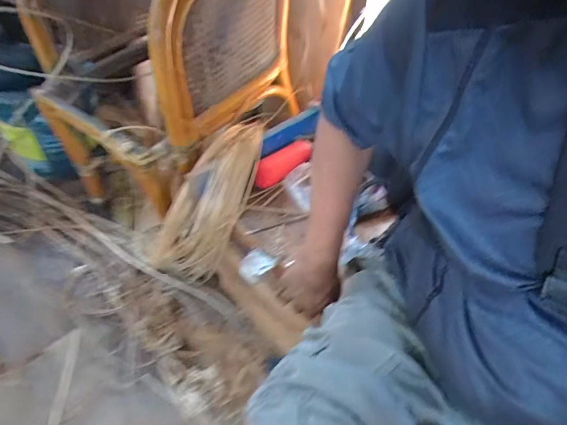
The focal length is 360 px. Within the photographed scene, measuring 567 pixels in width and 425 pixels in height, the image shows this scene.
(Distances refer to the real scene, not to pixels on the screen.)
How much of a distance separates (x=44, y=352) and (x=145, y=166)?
1.638 feet

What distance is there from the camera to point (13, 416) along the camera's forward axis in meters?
0.687

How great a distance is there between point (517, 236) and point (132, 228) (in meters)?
0.960

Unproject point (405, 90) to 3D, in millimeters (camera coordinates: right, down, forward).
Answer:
(92, -92, 271)

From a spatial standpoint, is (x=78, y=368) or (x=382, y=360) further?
(x=78, y=368)

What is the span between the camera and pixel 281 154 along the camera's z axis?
29.94 inches

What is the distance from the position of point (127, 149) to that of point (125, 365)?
0.454 m

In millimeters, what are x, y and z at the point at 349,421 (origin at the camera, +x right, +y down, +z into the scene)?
(58, 186, 321)

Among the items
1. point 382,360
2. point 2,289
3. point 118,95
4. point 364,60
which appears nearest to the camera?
point 364,60

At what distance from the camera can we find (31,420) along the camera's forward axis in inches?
26.94

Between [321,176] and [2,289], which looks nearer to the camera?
[321,176]

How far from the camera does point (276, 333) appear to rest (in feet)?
2.333

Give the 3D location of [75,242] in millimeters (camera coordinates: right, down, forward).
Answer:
(-549, 79, 950)

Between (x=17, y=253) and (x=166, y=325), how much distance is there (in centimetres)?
48.2

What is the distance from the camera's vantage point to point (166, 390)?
735mm

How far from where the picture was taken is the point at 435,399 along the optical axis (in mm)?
374

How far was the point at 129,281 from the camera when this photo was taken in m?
0.858

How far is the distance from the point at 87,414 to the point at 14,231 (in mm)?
583

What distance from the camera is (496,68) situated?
0.674ft

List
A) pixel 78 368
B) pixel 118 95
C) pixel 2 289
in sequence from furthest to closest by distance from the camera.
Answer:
pixel 118 95, pixel 2 289, pixel 78 368

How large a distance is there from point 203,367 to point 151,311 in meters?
0.180

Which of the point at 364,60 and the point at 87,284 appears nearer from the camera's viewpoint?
the point at 364,60

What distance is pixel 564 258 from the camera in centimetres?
22.7
